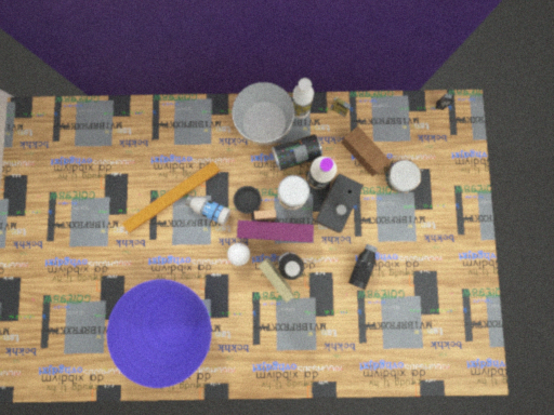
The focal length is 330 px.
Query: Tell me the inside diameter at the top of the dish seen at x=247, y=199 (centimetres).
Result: about 7 cm
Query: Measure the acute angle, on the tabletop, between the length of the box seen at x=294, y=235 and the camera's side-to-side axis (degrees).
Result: about 4°
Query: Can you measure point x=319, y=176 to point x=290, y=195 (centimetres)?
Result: about 8 cm
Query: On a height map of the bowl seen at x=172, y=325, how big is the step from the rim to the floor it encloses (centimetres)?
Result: about 11 cm
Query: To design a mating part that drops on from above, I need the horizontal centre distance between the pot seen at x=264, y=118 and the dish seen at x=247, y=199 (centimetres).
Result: about 22 cm
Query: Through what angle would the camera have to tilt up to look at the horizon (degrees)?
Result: about 84°
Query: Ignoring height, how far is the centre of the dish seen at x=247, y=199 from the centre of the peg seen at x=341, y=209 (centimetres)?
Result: about 24 cm
